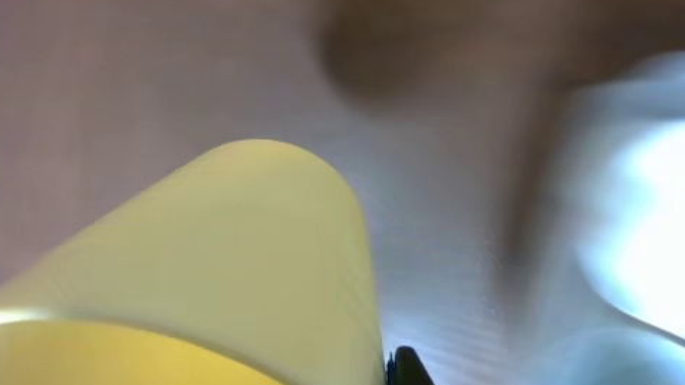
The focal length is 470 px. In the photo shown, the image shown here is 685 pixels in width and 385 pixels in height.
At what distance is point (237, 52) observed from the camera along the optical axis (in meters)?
0.243

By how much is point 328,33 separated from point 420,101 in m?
0.057

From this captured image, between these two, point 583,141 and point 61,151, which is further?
point 61,151

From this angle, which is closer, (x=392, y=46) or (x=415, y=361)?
(x=415, y=361)

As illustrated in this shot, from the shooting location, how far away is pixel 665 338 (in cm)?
25.0

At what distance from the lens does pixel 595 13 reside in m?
0.216

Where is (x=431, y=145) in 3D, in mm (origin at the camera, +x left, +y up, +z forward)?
(-47, 24, 242)

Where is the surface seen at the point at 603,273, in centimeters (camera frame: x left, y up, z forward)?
(-14.4, -4.5, 24.5)

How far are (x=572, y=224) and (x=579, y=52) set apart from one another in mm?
88

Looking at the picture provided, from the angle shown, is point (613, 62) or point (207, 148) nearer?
point (613, 62)

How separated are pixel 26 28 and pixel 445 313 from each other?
10.68 inches

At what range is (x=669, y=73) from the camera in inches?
8.55

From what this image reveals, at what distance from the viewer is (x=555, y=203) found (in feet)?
0.786

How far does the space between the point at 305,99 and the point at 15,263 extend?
0.203 m

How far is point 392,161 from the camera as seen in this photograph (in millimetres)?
246

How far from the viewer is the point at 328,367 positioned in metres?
0.070

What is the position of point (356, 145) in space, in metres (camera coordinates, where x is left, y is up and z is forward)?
(-0.008, 0.024, 0.246)

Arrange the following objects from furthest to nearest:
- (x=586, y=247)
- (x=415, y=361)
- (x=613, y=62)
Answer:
(x=586, y=247)
(x=613, y=62)
(x=415, y=361)

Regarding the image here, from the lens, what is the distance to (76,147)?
266 mm

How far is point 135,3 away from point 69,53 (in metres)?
0.046

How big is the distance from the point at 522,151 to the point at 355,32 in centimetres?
10.4

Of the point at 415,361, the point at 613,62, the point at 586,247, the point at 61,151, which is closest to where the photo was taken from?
the point at 415,361

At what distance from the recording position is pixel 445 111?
0.776 ft
